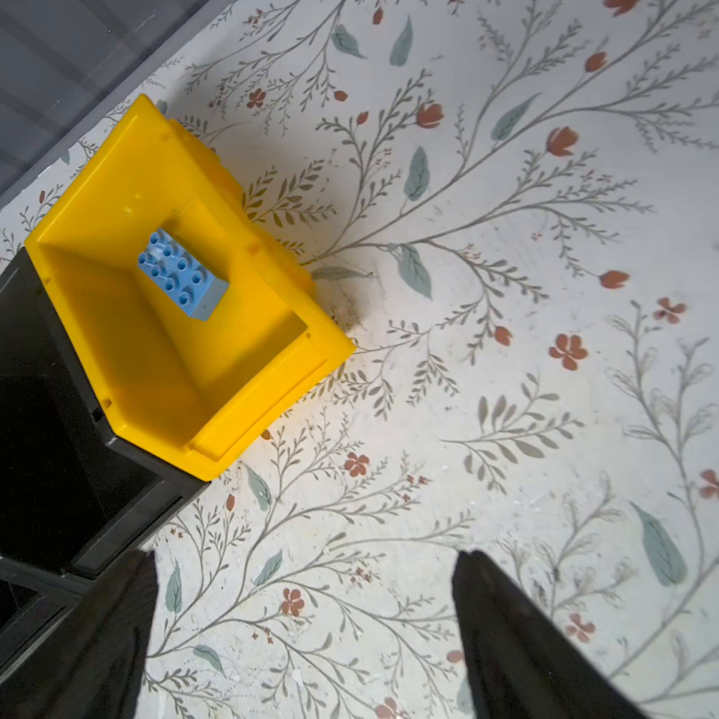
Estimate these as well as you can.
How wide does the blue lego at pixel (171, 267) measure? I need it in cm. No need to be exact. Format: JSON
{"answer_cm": 3}
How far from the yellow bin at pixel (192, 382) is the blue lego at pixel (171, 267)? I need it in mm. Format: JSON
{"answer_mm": 76}
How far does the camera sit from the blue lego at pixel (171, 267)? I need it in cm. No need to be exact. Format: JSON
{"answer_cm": 29}
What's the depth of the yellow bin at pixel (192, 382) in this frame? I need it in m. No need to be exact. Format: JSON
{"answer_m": 0.30}
